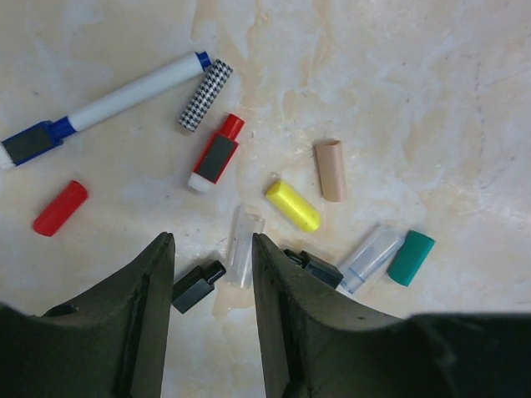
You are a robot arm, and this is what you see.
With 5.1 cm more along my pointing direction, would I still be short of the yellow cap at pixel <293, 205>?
no
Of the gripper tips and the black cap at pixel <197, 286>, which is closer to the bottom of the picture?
the black cap at pixel <197, 286>
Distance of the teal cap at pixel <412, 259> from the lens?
20.0 cm
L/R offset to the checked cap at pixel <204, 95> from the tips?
0.4 cm left
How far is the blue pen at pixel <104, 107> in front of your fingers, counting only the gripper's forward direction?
5.9 cm
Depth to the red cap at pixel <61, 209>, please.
17.9 cm
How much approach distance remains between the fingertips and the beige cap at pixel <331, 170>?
4.7 cm
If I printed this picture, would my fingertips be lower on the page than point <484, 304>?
no
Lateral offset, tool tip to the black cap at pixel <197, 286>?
0.8 cm left
